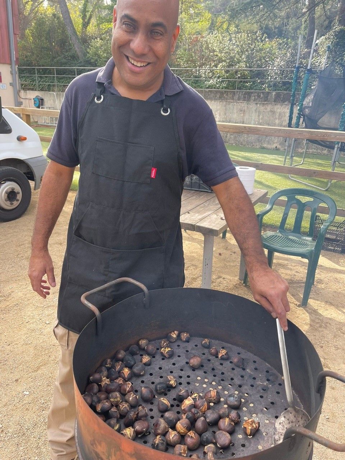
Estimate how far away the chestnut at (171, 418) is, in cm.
118.8
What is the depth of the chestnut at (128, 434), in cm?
114.3
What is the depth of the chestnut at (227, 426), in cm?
117.2
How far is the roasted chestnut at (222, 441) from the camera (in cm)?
112.3
